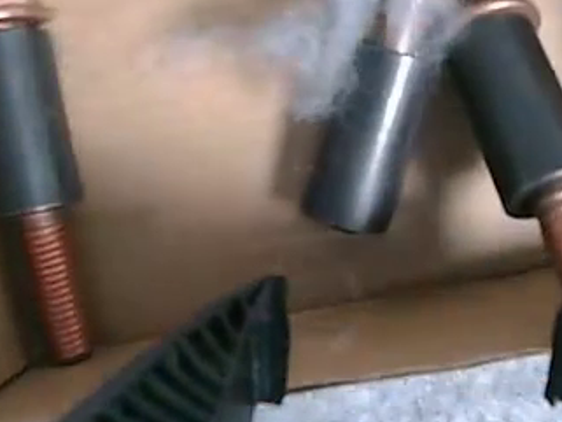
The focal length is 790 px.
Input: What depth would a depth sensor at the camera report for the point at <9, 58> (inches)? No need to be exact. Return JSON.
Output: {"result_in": 6}
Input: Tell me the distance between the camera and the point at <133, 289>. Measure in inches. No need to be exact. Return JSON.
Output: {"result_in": 7}
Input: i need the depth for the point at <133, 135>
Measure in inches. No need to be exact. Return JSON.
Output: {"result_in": 7}
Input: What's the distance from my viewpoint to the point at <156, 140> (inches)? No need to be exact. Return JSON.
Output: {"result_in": 7}
